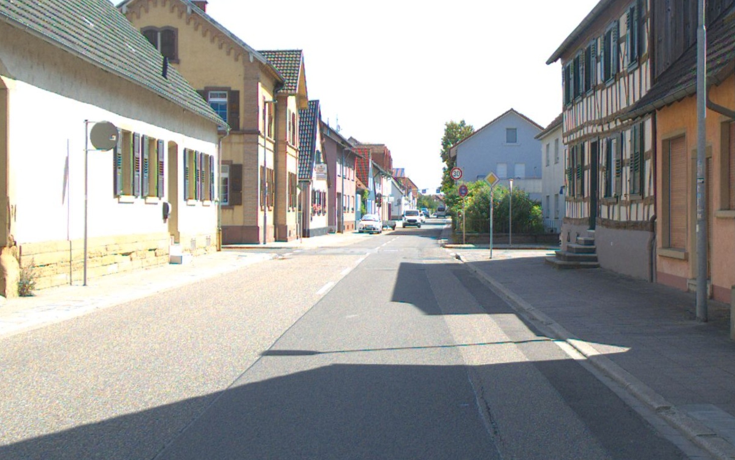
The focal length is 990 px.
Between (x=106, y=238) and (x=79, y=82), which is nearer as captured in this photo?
(x=79, y=82)

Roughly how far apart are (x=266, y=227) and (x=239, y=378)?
37.8 meters

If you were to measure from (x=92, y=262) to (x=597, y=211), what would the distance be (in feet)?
44.7

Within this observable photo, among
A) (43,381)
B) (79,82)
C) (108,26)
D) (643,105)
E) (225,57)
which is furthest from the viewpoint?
(225,57)

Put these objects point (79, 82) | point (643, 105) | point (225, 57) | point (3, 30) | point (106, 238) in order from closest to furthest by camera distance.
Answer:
point (3, 30) < point (643, 105) < point (79, 82) < point (106, 238) < point (225, 57)

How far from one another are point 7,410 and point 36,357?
2826 millimetres

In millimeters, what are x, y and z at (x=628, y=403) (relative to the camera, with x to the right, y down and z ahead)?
(2121, 1344, 7960)

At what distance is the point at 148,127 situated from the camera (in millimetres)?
26596

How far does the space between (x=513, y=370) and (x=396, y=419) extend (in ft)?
8.62

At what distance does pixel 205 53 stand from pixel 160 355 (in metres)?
37.4

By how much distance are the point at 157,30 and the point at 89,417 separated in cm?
4115

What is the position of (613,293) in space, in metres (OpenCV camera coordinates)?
(4.42, 1.09, 17.55)

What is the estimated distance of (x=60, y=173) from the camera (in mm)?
19968

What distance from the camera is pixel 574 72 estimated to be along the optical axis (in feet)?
99.2

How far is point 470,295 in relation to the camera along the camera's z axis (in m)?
18.8

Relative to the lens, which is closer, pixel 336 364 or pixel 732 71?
pixel 336 364

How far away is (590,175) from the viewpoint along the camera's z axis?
28.0m

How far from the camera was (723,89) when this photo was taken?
1520 centimetres

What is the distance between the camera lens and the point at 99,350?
36.9 feet

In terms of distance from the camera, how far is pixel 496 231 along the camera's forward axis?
163 ft

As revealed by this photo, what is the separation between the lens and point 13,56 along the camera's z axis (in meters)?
17.5

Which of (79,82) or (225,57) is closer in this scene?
(79,82)

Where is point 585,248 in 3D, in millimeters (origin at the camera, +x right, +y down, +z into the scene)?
(5849, 488, 26264)
